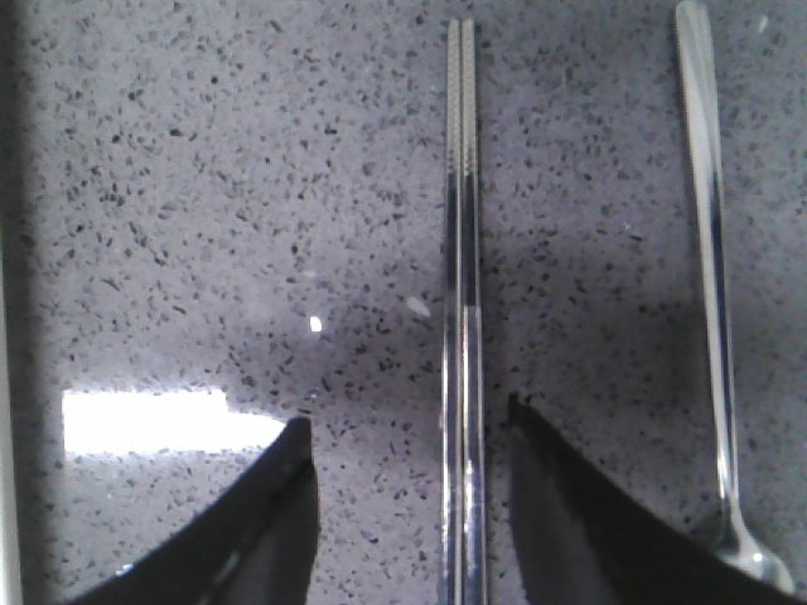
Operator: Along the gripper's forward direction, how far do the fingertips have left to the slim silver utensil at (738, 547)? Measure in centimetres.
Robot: 3.6
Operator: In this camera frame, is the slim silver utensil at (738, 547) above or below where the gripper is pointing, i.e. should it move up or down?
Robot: down
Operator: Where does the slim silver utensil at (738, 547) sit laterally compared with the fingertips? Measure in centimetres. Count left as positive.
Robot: -8.8
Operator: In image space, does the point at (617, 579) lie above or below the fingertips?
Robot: below
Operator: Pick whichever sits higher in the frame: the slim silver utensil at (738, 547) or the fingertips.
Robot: the fingertips
